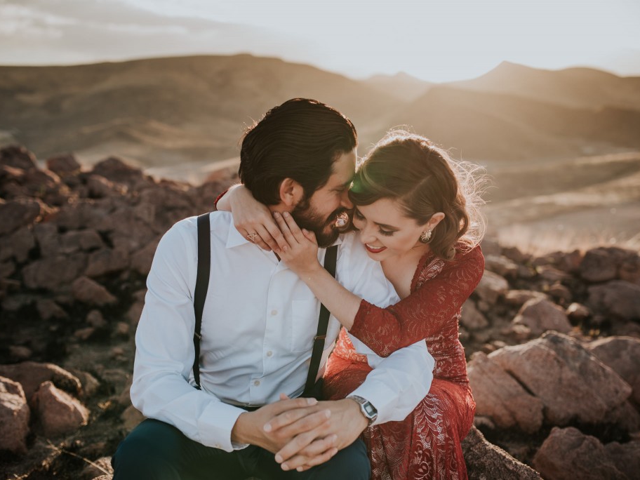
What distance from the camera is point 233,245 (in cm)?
242

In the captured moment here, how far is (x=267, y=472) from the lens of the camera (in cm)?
226

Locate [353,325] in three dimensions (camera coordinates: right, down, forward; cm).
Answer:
(17, 43, 241)

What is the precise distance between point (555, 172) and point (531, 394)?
80.9 feet

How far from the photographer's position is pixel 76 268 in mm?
6052

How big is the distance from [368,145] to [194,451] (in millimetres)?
30795

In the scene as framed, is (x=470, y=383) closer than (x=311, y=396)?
No

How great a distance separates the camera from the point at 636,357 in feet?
15.3

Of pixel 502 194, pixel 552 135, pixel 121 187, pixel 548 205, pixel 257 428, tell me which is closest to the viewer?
pixel 257 428

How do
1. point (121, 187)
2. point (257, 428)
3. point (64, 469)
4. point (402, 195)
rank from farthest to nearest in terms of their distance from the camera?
point (121, 187) > point (64, 469) > point (402, 195) > point (257, 428)

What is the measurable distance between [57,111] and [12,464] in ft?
179

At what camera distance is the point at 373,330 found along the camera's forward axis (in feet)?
7.92

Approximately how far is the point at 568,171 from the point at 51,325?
26.6 metres

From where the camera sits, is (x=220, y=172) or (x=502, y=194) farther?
(x=502, y=194)

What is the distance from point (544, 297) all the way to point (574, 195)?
16679mm

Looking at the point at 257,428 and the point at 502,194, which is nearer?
the point at 257,428

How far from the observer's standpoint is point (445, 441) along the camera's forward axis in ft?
7.55

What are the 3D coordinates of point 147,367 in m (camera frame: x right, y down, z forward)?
(-0.79, 0.58, 2.22)

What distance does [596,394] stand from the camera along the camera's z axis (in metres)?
3.94

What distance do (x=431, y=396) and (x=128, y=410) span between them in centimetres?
262

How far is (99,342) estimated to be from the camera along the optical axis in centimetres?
505

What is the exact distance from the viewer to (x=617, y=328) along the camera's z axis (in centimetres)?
593

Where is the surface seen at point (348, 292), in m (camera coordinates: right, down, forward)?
(0.15, 0.27, 2.47)
